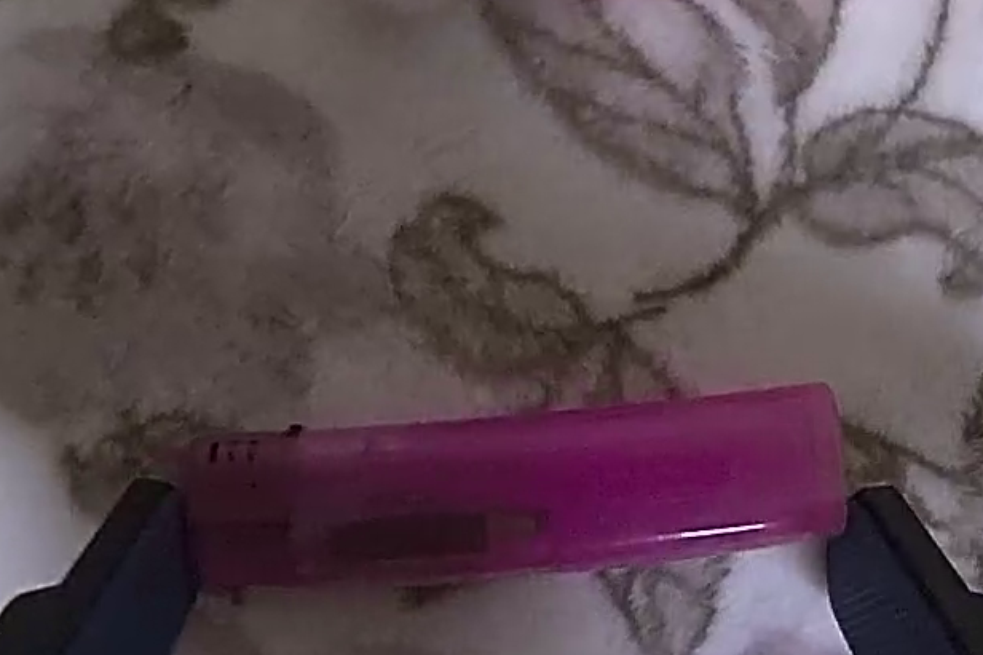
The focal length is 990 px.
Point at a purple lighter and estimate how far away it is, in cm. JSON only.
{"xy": [420, 502], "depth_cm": 11.0}
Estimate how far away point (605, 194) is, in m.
0.128
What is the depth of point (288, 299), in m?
0.128
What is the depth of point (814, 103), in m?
0.129
